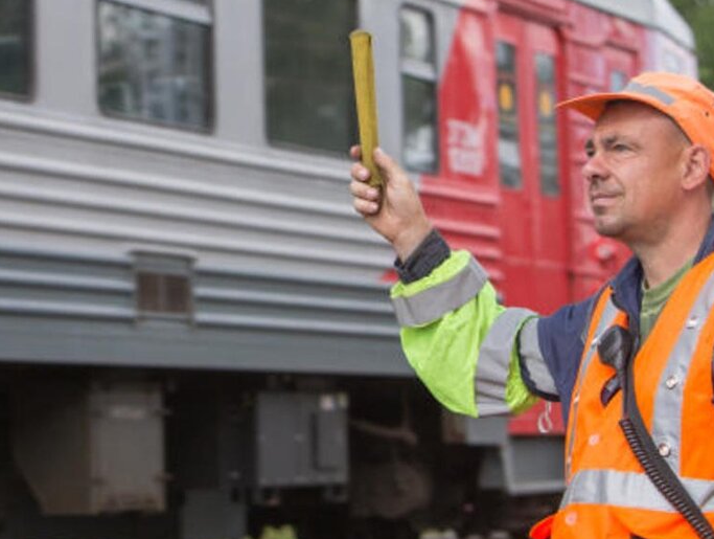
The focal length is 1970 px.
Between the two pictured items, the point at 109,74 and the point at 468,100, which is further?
the point at 468,100

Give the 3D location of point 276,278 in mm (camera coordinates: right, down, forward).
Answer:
(-363, 42, 8872)

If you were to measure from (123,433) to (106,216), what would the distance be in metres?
0.97

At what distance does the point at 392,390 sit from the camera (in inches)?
406

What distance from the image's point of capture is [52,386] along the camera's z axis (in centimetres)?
828

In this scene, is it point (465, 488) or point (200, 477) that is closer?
point (200, 477)

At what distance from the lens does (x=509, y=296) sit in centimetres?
1061

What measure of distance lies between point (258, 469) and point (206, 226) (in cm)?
130

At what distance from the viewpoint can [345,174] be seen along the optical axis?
9495 millimetres

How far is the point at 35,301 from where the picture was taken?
24.8ft

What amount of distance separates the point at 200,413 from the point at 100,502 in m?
1.29

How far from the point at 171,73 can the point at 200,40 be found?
28 centimetres

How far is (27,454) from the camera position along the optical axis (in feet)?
27.3

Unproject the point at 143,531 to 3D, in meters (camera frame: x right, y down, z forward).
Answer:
(-1.03, 1.26, 9.47)

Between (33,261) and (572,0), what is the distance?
5.06 metres

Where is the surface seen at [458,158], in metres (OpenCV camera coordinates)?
(0.53, -0.58, 10.26)

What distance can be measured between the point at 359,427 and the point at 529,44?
2.48 meters

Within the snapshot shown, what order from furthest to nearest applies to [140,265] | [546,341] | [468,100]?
[468,100], [140,265], [546,341]

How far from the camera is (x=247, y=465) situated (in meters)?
9.27

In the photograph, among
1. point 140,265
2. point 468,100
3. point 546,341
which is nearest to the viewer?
point 546,341

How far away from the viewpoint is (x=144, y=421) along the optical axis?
27.5ft

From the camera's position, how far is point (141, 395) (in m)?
8.40

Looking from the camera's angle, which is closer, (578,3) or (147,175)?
(147,175)
